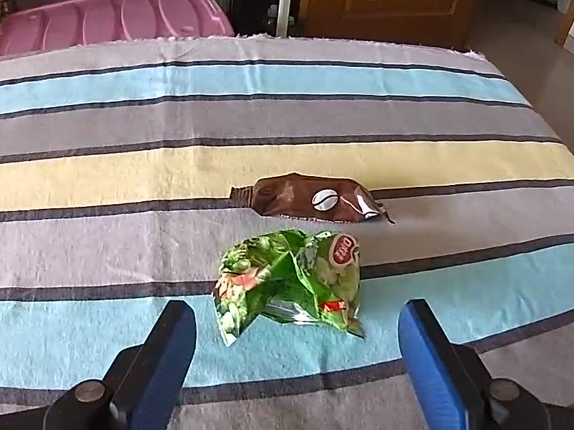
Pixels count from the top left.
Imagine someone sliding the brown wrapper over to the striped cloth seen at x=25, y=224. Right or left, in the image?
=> left
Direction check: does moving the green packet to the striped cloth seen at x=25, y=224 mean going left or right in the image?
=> left
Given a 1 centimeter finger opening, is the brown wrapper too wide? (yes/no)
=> yes
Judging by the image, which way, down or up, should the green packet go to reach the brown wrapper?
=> up
